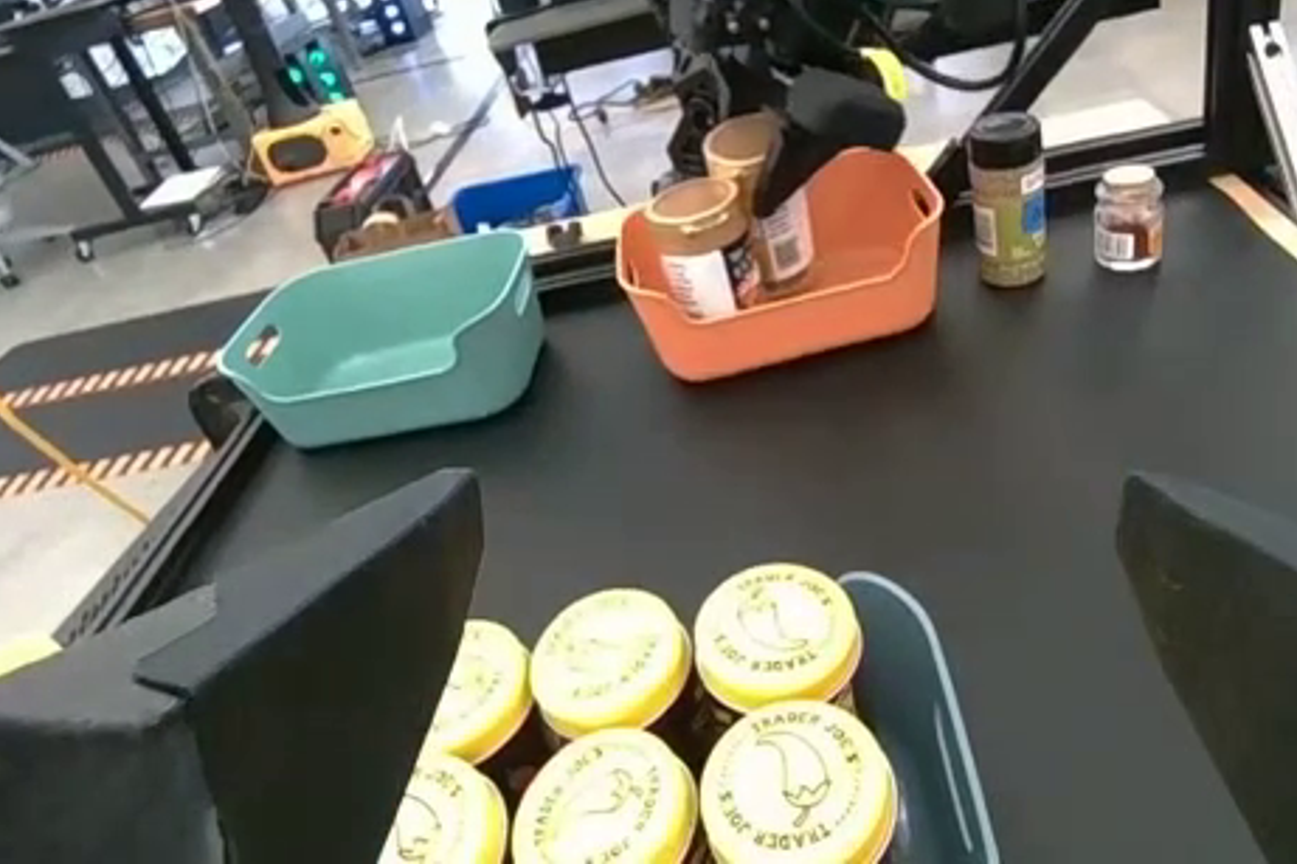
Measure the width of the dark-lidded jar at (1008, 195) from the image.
4.5cm.
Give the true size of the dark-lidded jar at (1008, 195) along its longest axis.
11.5cm.
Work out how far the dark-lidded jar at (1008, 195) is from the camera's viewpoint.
57.2cm.
